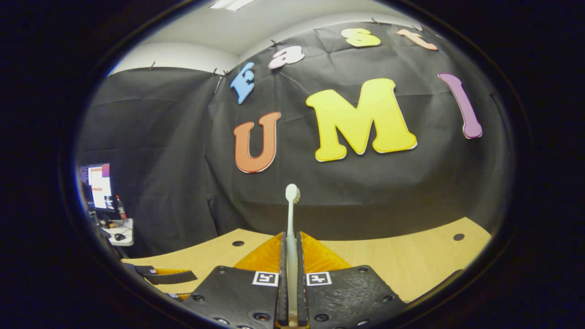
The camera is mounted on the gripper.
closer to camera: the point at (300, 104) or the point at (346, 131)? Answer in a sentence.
That would be the point at (346, 131).
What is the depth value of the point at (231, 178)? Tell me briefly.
About 29.1 inches from the camera.
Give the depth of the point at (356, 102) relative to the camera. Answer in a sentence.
I'd say 16.9 inches.
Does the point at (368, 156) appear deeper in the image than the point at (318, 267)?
yes
